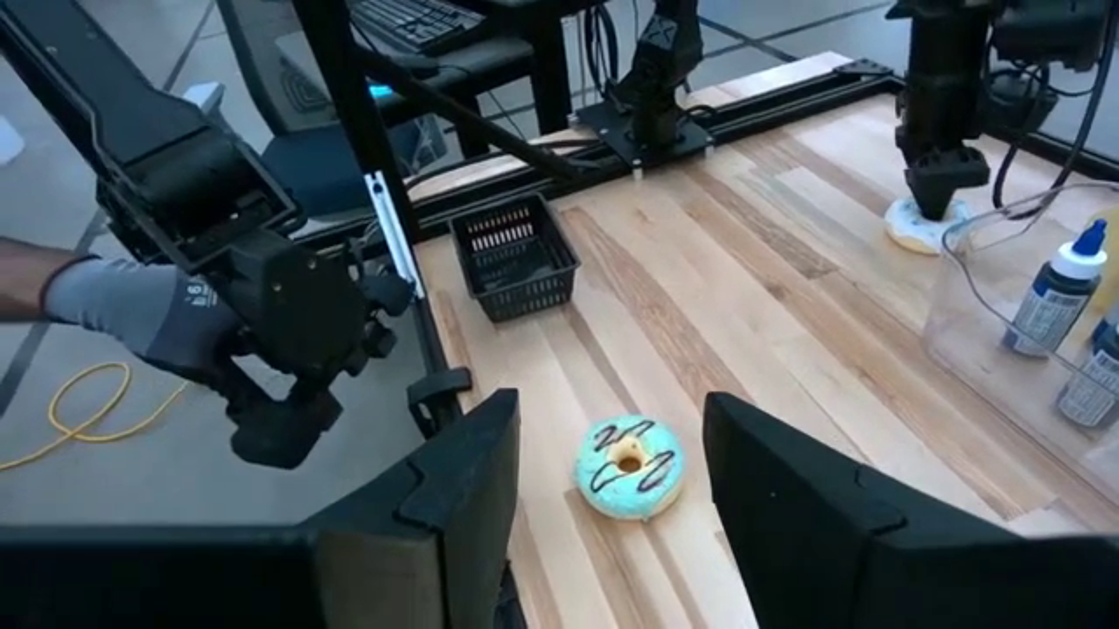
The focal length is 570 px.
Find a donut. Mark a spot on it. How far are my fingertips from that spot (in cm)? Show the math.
Where the fingertips would meet: at (616, 414), depth ≈ 10.9 cm
Donut: at (632, 455), depth ≈ 42.9 cm
Forward = object depth - fingertip depth = 42.9 - 10.9 = 32.0 cm
Right of the fingertips ≈ 4.3 cm
Down from the fingertips ≈ 8.5 cm
Distance = √(forward² + right² + down²) = √(32.0² + 4.3² + 8.5²) = 33.4 cm
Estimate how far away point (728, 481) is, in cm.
9.3
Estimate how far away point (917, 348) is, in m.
0.49
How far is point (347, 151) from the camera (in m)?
1.80
